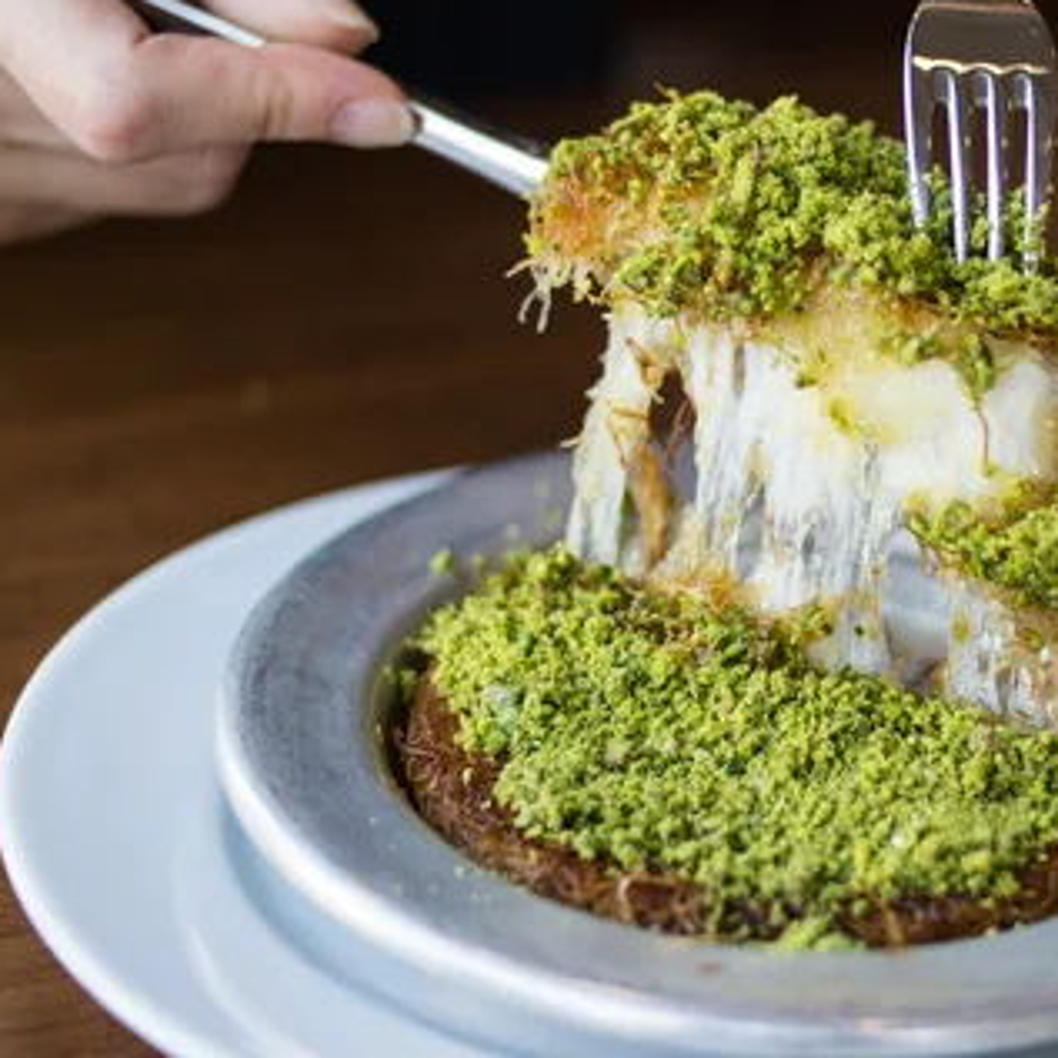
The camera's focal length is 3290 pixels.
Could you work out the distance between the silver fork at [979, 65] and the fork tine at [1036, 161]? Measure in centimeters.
2.3 cm.
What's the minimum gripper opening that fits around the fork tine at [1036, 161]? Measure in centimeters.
0.4 cm.
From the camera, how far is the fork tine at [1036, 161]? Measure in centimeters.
54.1 cm.
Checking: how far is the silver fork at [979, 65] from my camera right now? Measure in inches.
21.8 in.
